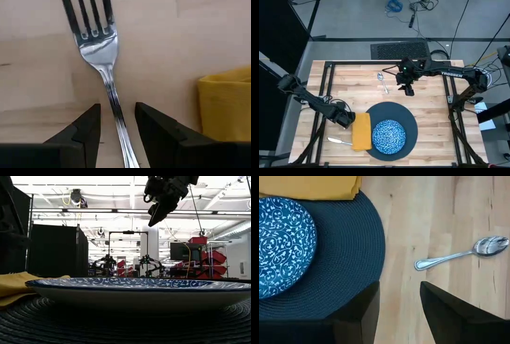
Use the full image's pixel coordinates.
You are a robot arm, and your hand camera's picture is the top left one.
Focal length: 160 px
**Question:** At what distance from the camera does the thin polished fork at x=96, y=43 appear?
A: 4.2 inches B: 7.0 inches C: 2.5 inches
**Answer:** A

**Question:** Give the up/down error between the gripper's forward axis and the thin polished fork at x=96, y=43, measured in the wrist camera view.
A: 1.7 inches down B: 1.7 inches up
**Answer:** B

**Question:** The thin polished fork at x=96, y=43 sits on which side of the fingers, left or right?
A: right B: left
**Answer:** B

